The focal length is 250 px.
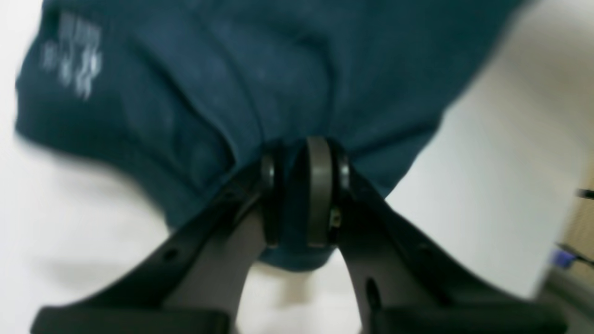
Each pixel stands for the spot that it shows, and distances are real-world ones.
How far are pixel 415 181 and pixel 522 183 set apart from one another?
0.06 metres

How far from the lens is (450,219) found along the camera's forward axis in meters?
0.15

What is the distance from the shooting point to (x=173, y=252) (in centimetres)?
6.3

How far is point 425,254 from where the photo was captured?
6.1 cm

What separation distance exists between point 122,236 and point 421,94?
18.4 centimetres

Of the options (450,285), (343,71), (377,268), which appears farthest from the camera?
(343,71)

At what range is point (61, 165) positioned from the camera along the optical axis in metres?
0.14

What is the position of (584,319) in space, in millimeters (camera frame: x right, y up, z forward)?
(193, -102, 166)

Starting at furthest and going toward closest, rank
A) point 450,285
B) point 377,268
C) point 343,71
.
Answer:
point 343,71, point 377,268, point 450,285

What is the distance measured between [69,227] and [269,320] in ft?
0.42

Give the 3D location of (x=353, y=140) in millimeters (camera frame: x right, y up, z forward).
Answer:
(26, 15, 127)

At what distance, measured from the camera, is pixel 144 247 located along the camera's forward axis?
14.4cm

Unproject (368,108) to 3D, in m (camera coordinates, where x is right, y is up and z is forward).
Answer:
(0.033, 0.031, 0.127)

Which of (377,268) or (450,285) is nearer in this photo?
(450,285)

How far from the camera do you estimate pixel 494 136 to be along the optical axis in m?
0.14

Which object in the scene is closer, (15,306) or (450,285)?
(450,285)

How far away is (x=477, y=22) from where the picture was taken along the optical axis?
0.14m

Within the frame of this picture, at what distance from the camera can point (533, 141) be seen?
143mm

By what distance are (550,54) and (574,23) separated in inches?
0.91

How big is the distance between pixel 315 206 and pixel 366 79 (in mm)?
72

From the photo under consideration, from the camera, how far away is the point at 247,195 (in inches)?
3.35

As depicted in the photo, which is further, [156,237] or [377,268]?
[156,237]

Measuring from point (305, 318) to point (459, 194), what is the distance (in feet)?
0.38
